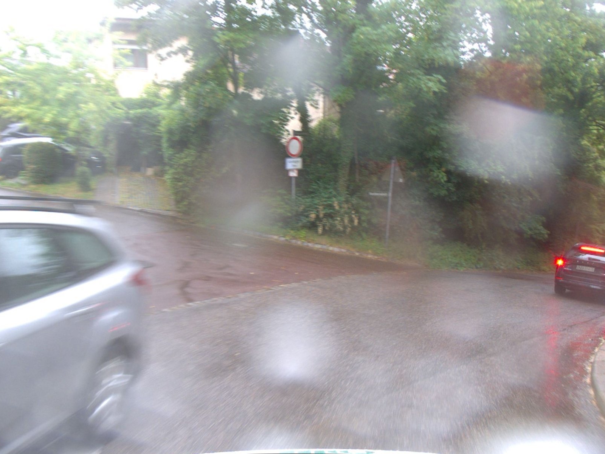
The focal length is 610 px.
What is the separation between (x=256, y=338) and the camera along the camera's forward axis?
23.9ft

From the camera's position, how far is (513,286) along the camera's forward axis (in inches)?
654

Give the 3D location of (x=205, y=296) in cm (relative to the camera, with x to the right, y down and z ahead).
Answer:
(-157, 106, 983)

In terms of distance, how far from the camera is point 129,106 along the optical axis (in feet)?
84.8

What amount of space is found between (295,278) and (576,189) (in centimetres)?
2186

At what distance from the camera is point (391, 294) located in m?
11.9

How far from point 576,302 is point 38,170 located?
1852cm

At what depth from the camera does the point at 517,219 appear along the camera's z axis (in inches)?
986

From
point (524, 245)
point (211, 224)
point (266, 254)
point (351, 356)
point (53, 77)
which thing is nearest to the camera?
point (351, 356)

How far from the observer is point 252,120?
17.3 metres

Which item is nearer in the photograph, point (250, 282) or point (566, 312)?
point (250, 282)

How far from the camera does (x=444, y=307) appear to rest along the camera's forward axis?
36.1ft

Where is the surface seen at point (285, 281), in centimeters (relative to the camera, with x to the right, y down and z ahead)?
(-34, 103, 1207)

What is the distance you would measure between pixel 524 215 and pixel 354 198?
1202 centimetres

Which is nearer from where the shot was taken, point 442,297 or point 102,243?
point 102,243

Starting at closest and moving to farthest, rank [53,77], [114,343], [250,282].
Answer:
[114,343]
[250,282]
[53,77]

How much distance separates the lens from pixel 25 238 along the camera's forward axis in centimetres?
331

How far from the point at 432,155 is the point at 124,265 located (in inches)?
623

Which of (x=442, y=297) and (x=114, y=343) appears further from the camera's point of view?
(x=442, y=297)

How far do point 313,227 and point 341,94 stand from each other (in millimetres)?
4548

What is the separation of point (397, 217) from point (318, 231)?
2974 mm

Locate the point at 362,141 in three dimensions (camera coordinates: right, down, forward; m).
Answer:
(1.85, -2.54, 19.04)

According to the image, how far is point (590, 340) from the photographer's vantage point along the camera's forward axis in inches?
370
